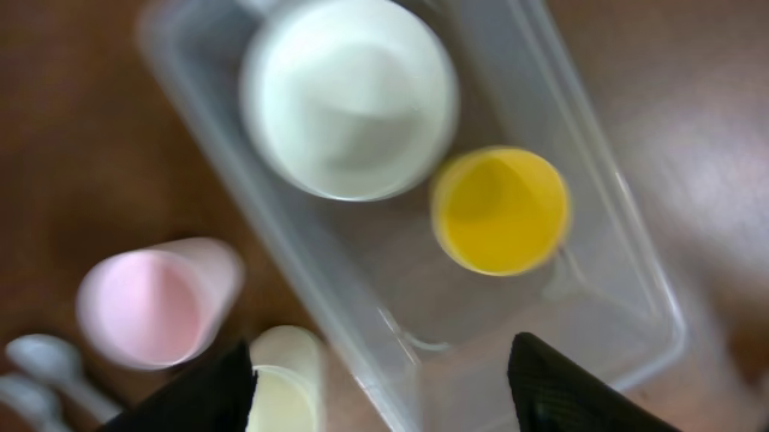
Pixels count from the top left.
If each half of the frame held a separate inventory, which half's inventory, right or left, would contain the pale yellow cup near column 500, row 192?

right

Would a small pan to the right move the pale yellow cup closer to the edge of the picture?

no

